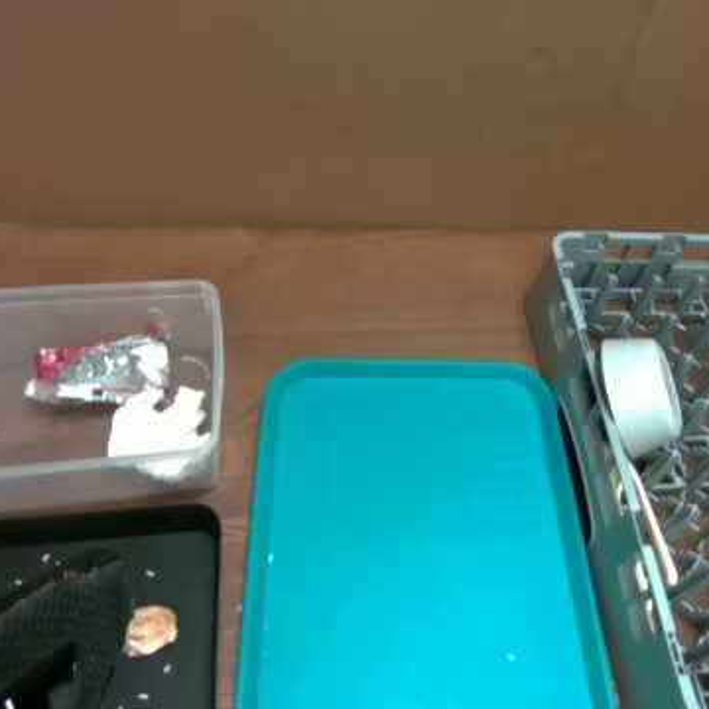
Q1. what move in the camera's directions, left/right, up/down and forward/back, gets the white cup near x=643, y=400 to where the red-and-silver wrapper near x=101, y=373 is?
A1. Left 501 mm, up 23 mm and forward 36 mm

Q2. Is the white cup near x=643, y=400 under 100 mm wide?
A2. Yes

